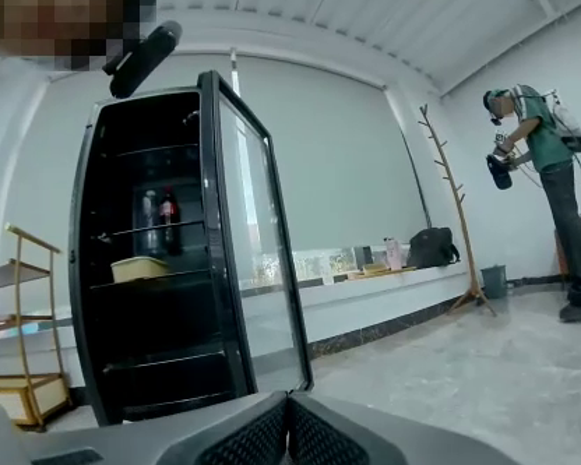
Prompt: Straight-line distance, point (476, 222) to point (485, 293) in inches?
Response: about 32.4 inches

Prompt: Measure the straight-line distance from point (314, 261) to point (215, 120). (Unit: inches)
Response: about 40.9 inches

Prompt: Point (356, 379) further away than point (476, 222)? True or false?
Response: false

Prompt: What's the as-the-crow-flies distance from point (356, 379) to point (266, 185) in inches?
Response: about 32.7 inches

Prompt: how far away is point (207, 296) from the camera in this shot
(Unit: inches)
Response: about 26.0 inches

Prompt: Which is closest to the camera between point (215, 120) and point (485, 293)?
Response: point (215, 120)

